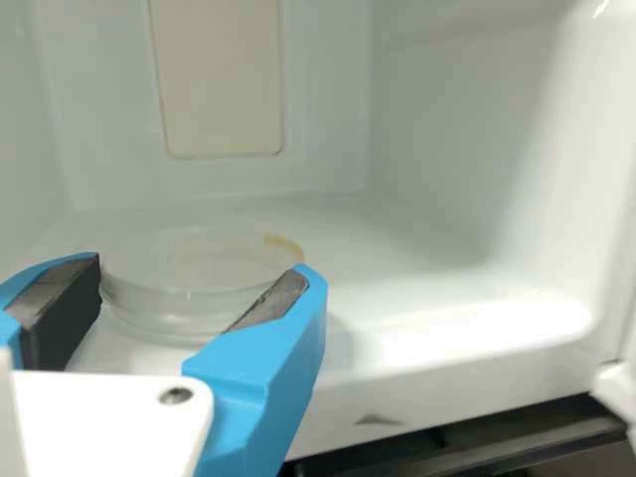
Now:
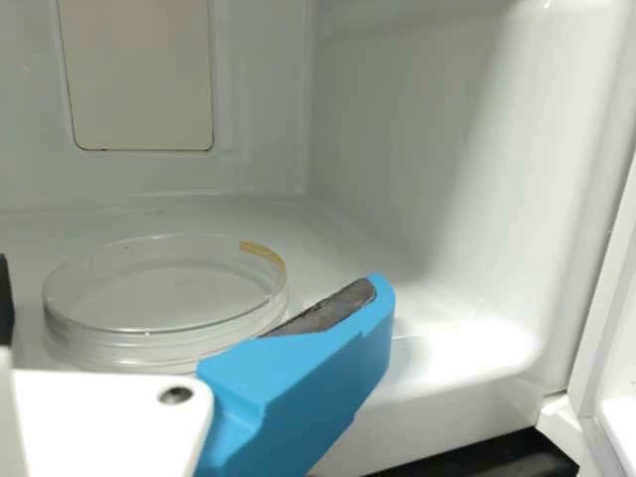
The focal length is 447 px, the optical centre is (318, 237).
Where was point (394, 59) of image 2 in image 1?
[454, 63]
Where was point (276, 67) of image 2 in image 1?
[340, 74]
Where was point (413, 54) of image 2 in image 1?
[473, 58]
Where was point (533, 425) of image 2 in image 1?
[587, 391]
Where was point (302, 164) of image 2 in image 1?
[362, 163]
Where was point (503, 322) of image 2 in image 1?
[561, 298]
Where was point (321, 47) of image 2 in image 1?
[381, 54]
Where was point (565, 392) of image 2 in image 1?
[620, 361]
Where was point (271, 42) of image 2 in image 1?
[336, 52]
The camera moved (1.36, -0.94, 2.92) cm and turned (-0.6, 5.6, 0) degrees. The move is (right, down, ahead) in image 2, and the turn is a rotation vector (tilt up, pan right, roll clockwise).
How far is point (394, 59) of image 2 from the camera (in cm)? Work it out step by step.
Match in image 1: (454, 63)
Lens distortion: small
Corrected for the turn = (454, 63) rotated by (0.6, -5.6, 0) degrees = (408, 62)
Parallax in x = 408 - 394 = 14 px
Pixels from centre = 408 - 318 = 90 px
Depth = (focal length * move right - pixels from centre * move ahead) / parallax = (447 * 1.36 - 90 * 2.92) / 14 = (607.92 - 262.8) / 14 = 345.12 / 14 = 24.7 cm
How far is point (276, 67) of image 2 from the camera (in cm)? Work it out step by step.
Match in image 1: (340, 74)
Lens distortion: small
Corrected for the turn = (340, 74) rotated by (0.6, -5.6, 0) degrees = (296, 69)
Parallax in x = 296 - 276 = 20 px
Pixels from centre = 296 - 318 = -22 px
Depth = (focal length * move right - pixels from centre * move ahead) / parallax = (447 * 1.36 - (-22) * 2.92) / 20 = (607.92 - (-64.24)) / 20 = 672.16 / 20 = 33.6 cm
